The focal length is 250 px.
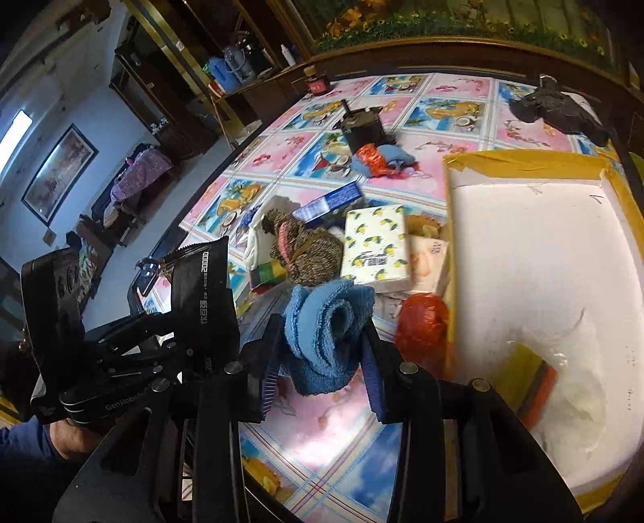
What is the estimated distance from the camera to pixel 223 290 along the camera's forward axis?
0.17 meters

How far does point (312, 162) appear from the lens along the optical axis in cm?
37.9

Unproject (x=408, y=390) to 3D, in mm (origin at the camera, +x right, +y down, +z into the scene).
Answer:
(29, 42, 69)

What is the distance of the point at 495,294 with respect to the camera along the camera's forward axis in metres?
0.16

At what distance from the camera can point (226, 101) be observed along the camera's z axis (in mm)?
1771

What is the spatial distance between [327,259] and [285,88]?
1.60 m

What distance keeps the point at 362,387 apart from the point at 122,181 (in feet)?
12.92

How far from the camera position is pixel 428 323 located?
0.14 metres

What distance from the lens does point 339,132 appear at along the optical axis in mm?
404

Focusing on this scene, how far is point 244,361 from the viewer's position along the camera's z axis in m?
0.08

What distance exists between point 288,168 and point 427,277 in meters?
0.31

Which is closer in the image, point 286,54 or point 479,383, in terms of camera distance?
point 479,383

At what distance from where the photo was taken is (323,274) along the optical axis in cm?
20.3

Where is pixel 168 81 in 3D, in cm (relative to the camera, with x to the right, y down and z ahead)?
(-233.8, -282.3, 253.4)

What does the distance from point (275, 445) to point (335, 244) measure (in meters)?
0.19

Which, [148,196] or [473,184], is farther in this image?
[148,196]

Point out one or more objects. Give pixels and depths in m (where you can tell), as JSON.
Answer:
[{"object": "white foam box", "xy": [535, 258]}, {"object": "lemon-print tissue pack", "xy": [374, 246], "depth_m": 0.188}, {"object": "red mesh bag", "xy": [423, 326]}, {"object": "black pot", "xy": [360, 129], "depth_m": 0.281}, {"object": "jar", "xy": [318, 83], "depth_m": 0.534}, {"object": "black bag", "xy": [556, 109]}]

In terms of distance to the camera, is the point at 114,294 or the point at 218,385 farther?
the point at 114,294
